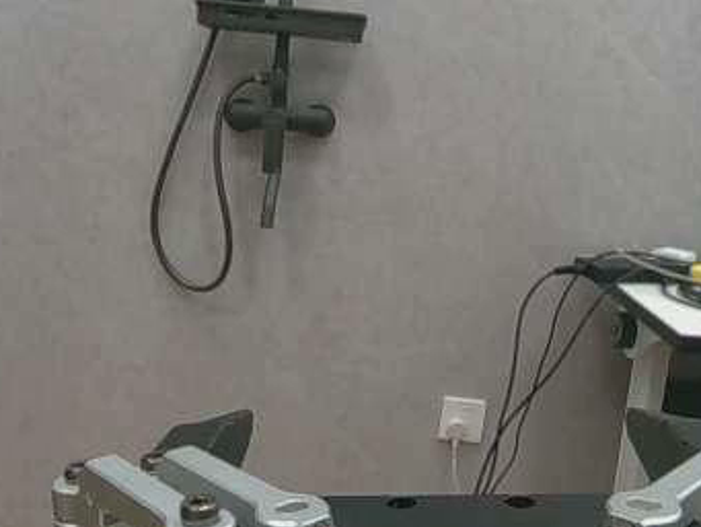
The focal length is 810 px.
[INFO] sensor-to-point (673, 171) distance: 1.49 metres.
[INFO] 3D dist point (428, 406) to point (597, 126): 0.62 metres.
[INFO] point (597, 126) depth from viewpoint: 1.47 metres.
